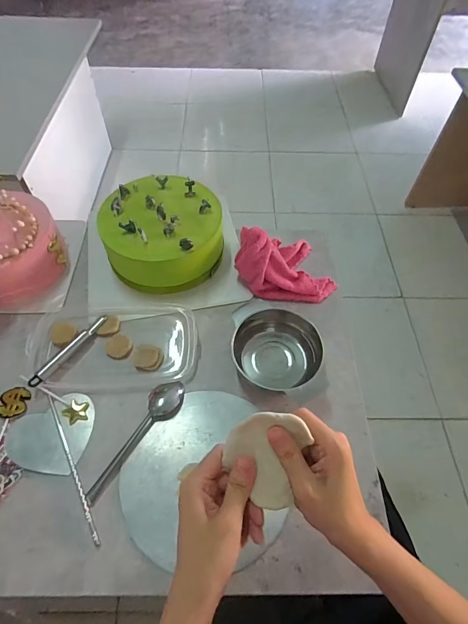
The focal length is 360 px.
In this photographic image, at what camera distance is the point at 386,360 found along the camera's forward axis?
3.882ft

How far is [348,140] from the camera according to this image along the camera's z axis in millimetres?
1894

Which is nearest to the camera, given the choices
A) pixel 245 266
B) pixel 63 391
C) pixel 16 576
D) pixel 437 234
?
pixel 16 576

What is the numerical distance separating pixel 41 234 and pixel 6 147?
1.049m

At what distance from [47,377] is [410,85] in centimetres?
215.1

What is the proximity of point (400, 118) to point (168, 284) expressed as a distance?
77.75 inches

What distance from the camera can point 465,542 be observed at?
2.716ft

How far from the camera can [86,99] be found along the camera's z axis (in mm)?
1375

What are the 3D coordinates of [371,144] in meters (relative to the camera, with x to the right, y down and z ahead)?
(0.782, -0.952, 2.036)

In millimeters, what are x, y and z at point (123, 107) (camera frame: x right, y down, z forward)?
(-588, -1090, 1915)

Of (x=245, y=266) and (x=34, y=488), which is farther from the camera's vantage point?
(x=245, y=266)

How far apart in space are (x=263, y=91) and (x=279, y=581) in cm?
221.1

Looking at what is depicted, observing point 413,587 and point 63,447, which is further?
point 63,447

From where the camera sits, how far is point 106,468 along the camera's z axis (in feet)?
1.481

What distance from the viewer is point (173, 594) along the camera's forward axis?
0.259m

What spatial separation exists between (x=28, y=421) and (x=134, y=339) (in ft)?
0.569

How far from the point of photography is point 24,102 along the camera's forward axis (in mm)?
1298

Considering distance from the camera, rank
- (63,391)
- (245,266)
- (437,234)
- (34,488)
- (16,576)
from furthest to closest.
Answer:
1. (437,234)
2. (245,266)
3. (63,391)
4. (34,488)
5. (16,576)

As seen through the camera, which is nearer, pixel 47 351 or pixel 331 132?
pixel 47 351

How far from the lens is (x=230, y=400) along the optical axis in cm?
50.2

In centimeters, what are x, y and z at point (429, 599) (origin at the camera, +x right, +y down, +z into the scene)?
(14.4, 21.1, 26.4)

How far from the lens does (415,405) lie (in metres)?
1.080

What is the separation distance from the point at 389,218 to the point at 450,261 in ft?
0.900
